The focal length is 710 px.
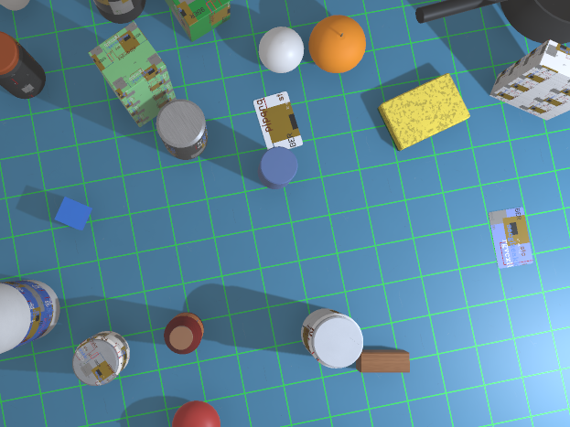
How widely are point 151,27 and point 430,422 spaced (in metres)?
0.724

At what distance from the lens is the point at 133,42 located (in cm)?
86.3

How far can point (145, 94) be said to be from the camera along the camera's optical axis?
0.923 meters

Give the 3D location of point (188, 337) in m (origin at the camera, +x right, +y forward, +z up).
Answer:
(-0.127, 0.921, -0.163)

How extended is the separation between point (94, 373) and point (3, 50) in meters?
0.440

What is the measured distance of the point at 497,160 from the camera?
3.596 ft

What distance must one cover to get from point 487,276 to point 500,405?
0.192 metres

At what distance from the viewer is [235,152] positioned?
1.065 metres

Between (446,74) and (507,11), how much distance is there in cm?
14.4

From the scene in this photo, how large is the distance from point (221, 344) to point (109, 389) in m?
0.177

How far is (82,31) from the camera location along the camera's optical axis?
3.475 ft

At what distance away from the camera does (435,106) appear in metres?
1.065

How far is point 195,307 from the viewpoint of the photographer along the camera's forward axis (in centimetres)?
104.4

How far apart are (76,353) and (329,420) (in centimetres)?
38.3

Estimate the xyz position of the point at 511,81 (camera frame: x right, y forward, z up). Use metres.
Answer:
(0.318, 1.018, 0.185)

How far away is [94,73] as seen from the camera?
3.465 ft

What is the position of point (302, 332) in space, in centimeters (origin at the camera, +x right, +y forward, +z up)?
(2.5, 103.1, -17.3)

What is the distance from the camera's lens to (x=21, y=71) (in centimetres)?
93.8
